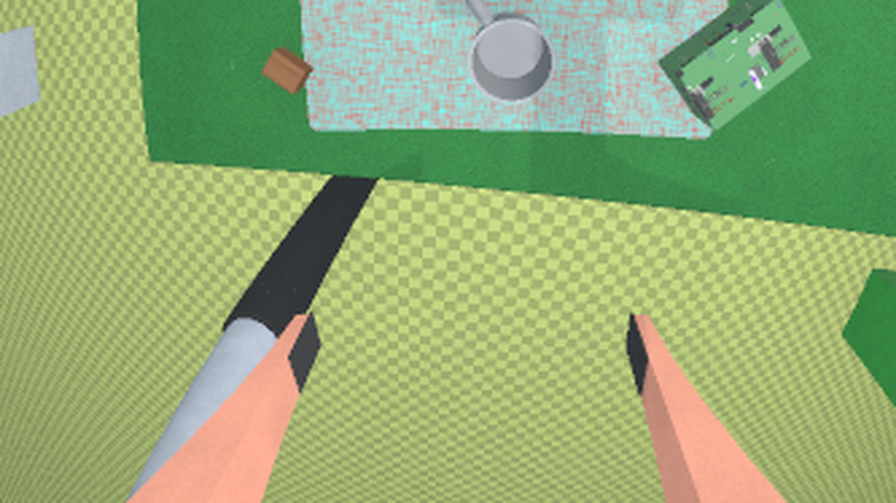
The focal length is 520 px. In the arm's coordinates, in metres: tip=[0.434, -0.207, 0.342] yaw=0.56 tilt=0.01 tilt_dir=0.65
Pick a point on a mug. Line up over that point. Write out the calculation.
Mug: pixel (507, 55)
Spot straight below the gripper: (492, 69)
Error right in the image ≈ 0.013 m
Error up in the image ≈ 0.013 m
Image right, in the arm's axes = (cos(yaw), sin(yaw)) = (cos(0.56), sin(0.56)) = (0.847, 0.531)
Image up, in the arm's axes = (-sin(yaw), cos(yaw)) = (-0.531, 0.847)
Move = error right · image right + error up · image up = 0.013 · (0.847, 0.531) + 0.013 · (-0.531, 0.847) = (0.004, 0.018) m
Goal = tip + move = (0.434, -0.207) + (0.004, 0.018) = (0.438, -0.189) m
Length of the move = √(0.004² + 0.018²) = 0.018 m
Lined up already (within 0.02 m)? 0.018 < 0.02, so yes
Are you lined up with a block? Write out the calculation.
Block: pixel (286, 71)
Spot straight below the gripper: (492, 69)
Error right in the image ≈ -0.193 m
Error up in the image ≈ 0.012 m
Image right, in the arm's axes = (cos(yaw), sin(yaw)) = (cos(0.56), sin(0.56)) = (0.847, 0.531)
Image up, in the arm's axes = (-sin(yaw), cos(yaw)) = (-0.531, 0.847)
Move = error right · image right + error up · image up = -0.193 · (0.847, 0.531) + 0.012 · (-0.531, 0.847) = (-0.170, -0.092) m
Goal = tip + move = (0.434, -0.207) + (-0.170, -0.092) = (0.264, -0.299) m
Length of the move = √((-0.170)² + (-0.092)²) = 0.193 m
Lined up (within 0.02 m)? 0.193 ≥ 0.02, so no
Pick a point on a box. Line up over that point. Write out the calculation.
Box: pixel (735, 57)
Spot straight below the gripper: (492, 69)
Error right in the image ≈ 0.211 m
Error up in the image ≈ 0.028 m
Image right, in the arm's axes = (cos(yaw), sin(yaw)) = (cos(0.56), sin(0.56)) = (0.847, 0.531)
Image up, in the arm's axes = (-sin(yaw), cos(yaw)) = (-0.531, 0.847)
Move = error right · image right + error up · image up = 0.211 · (0.847, 0.531) + 0.028 · (-0.531, 0.847) = (0.164, 0.136) m
Goal = tip + move = (0.434, -0.207) + (0.164, 0.136) = (0.598, -0.071) m
Length of the move = √(0.164² + 0.136²) = 0.213 m
Lined up already (within 0.02 m)? 0.213 ≥ 0.02, so no
